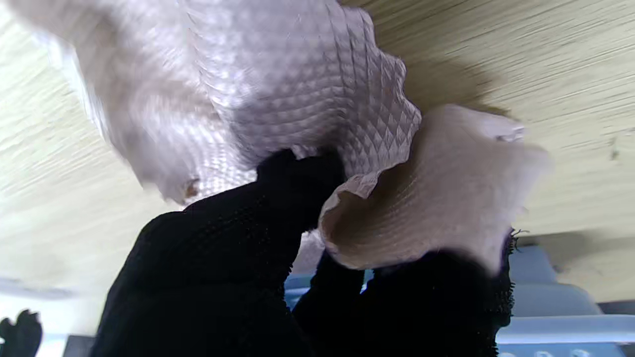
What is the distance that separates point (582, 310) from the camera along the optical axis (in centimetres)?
16.5

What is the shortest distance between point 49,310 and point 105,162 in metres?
0.57

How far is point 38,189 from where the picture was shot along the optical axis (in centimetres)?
14.7

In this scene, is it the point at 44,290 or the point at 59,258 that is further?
the point at 44,290

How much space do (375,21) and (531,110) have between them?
0.07m

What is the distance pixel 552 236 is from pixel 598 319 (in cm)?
6.0

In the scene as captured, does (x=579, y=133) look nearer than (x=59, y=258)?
Yes

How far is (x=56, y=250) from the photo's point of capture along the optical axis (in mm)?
229

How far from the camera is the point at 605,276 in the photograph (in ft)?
0.94

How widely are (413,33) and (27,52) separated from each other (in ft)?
0.39

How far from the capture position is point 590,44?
0.263ft

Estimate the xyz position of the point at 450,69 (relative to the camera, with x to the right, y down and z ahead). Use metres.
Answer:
(0.046, -0.037, 0.087)

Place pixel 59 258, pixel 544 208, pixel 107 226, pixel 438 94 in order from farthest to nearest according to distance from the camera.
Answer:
pixel 59 258
pixel 107 226
pixel 544 208
pixel 438 94

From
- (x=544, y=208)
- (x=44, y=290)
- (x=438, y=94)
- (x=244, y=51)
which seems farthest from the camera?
(x=44, y=290)

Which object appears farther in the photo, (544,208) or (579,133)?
(544,208)

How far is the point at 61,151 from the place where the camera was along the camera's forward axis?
0.12 m

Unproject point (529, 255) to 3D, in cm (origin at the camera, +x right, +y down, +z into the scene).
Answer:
(16.7, 5.4, 20.3)

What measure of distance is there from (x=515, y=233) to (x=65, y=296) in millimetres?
555

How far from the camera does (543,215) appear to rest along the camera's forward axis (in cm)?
17.1

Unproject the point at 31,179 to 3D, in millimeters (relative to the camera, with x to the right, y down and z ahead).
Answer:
(-144, -2, 139)

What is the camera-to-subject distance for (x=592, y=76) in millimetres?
89

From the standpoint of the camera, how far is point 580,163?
0.13 metres

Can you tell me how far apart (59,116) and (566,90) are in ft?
0.61
